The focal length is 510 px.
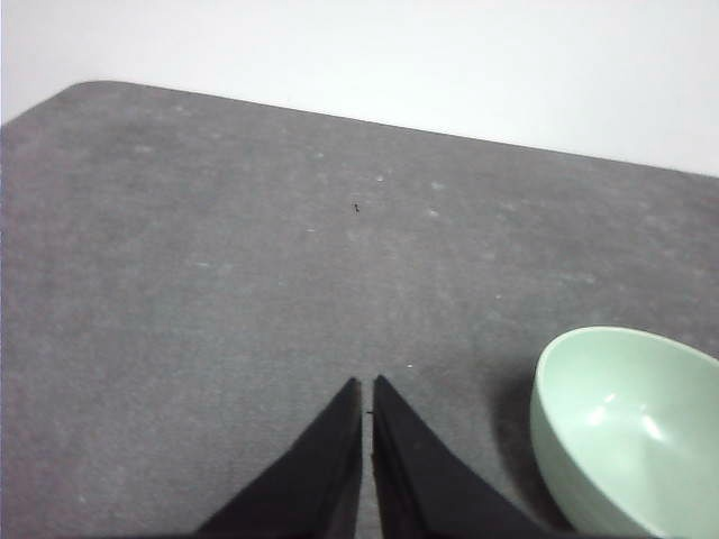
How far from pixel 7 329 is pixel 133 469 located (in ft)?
0.394

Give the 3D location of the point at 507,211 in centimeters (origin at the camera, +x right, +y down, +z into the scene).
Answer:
(14.6, -6.1, 53.5)

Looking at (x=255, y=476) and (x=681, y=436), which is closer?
(x=255, y=476)

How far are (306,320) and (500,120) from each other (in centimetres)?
51.4

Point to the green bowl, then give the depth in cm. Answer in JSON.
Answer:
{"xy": [629, 431], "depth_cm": 28.1}

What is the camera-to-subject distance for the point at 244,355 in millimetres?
291

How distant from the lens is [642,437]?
0.280m

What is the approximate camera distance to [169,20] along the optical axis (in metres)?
0.628

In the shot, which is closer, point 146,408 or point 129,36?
point 146,408

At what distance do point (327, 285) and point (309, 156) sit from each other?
0.800ft

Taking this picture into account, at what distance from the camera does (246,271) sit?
0.361 metres

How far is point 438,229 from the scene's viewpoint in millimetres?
473

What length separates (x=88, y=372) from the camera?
0.860 feet

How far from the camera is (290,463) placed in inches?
3.29

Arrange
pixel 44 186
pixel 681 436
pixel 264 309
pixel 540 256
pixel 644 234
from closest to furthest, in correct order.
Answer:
pixel 681 436
pixel 264 309
pixel 44 186
pixel 540 256
pixel 644 234

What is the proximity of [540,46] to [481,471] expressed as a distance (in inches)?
23.29

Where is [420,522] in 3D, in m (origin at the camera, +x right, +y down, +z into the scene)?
(0.007, 0.034, 0.068)

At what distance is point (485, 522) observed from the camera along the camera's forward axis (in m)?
0.068
